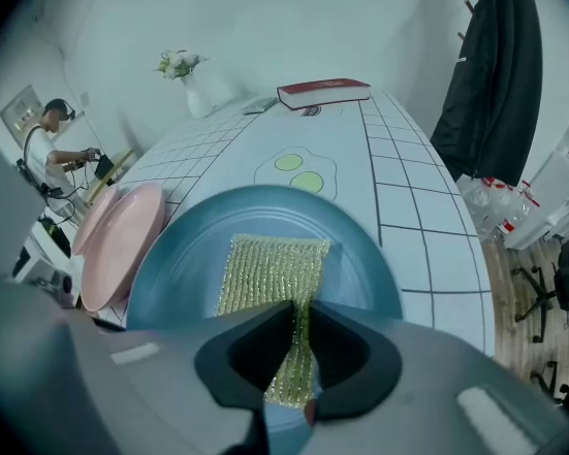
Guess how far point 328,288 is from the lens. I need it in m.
0.123
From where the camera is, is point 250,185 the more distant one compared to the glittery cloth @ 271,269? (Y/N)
Y
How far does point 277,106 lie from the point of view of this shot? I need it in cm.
43.5
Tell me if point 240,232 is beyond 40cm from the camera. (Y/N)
N
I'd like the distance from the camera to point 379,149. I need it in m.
0.221
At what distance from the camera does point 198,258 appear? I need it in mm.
164
